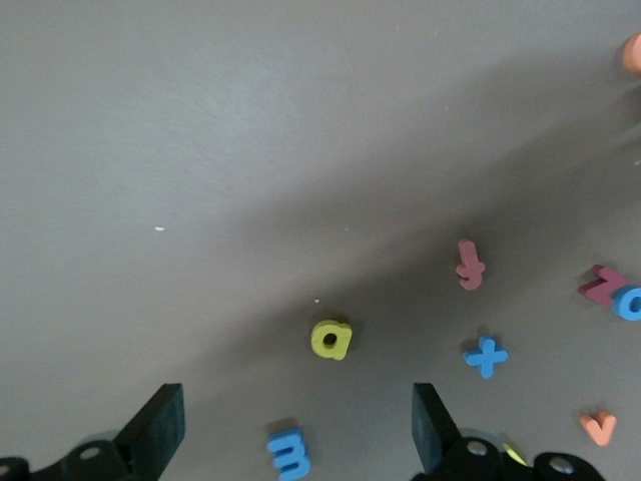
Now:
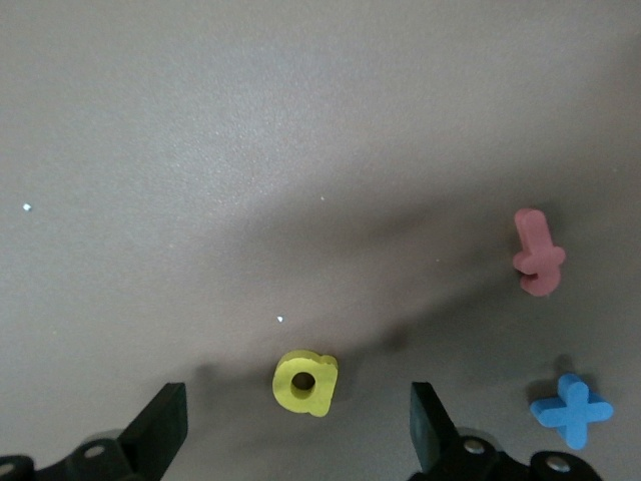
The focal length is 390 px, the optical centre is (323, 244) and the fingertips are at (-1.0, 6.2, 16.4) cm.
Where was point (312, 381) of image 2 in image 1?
[335, 338]
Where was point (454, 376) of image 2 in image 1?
[419, 336]
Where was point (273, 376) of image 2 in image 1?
[311, 336]
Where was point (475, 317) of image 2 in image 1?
[433, 301]
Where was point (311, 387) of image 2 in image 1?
[334, 342]
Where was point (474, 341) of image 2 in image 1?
[432, 315]
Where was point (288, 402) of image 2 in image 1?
[320, 351]
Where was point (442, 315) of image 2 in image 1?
[414, 299]
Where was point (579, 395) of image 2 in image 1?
[489, 346]
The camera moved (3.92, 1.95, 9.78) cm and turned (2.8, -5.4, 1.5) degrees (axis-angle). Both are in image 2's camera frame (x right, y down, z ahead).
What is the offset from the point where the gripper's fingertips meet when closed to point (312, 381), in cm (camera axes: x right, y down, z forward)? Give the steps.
In image 1: (335, 338)
Lens distortion: small
Corrected for the turn = (335, 338) rotated by (-2.8, 5.4, -1.5) degrees = (375, 358)
Parallax in x = 375 - 312 = 63 px
Pixels from centre = 375 - 323 = 52 px
Depth = (focal length * move right - pixels from centre * move ahead) / parallax = (390 * 3.92 - 52 * 9.78) / 63 = (1528.8 - 508.56) / 63 = 1020.24 / 63 = 16.2 cm
Right of the camera = (x - centre x) * depth / focal length = (312 - 323) * 16.2 / 390 = -0.5 cm
Down from the camera = (y - centre y) * depth / focal length = (381 - 244) * 16.2 / 390 = 5.7 cm
From the fingertips = (right, down, depth) - fingertips = (-0.5, 5.7, 16.2) - (-1.0, 6.2, 16.4) = (0.5, -0.5, -0.2) cm
Between the fingers? yes
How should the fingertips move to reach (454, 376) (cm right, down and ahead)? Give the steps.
In image 1: (419, 336)
Lens distortion: small
Corrected for the turn = (419, 336) rotated by (-2.8, 5.4, -1.5) degrees = (463, 356)
Parallax in y = 356 - 376 = -20 px
Pixels from centre = 356 - 244 = 112 px
Depth = (focal length * move down - pixels from centre * move ahead) / parallax = (390 * 1.95 - 112 * 9.78) / (-20) = (760.5 - 1095.36) / (-20) = -334.86 / (-20) = 16.7 cm
Right of the camera = (x - centre x) * depth / focal length = (454 - 323) * 16.7 / 390 = 5.6 cm
Down from the camera = (y - centre y) * depth / focal length = (376 - 244) * 16.7 / 390 = 5.7 cm
From the fingertips = (right, down, depth) - fingertips = (5.6, 5.7, 16.7) - (-1.0, 6.2, 16.4) = (6.6, -0.5, 0.3) cm
Between the fingers? no
